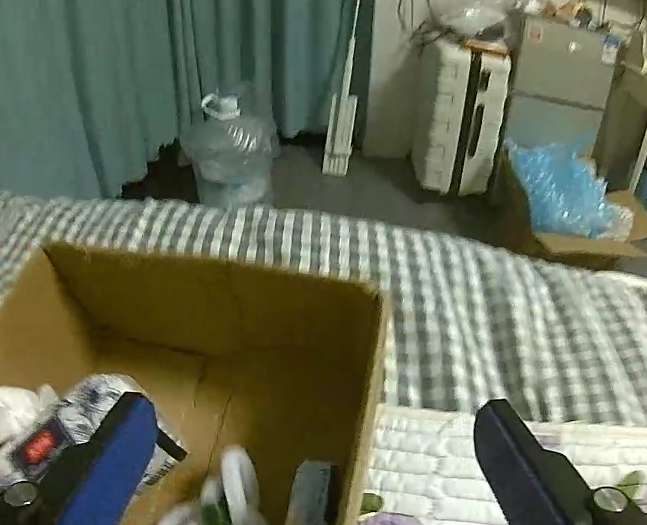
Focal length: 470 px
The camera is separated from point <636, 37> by 150.2 centimeters.
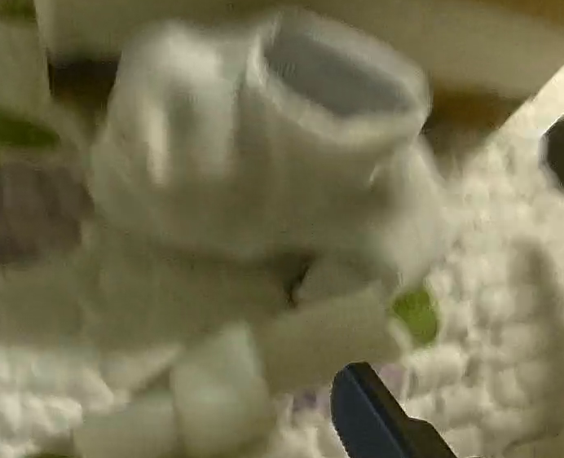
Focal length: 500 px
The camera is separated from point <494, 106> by 21.2 centimeters.
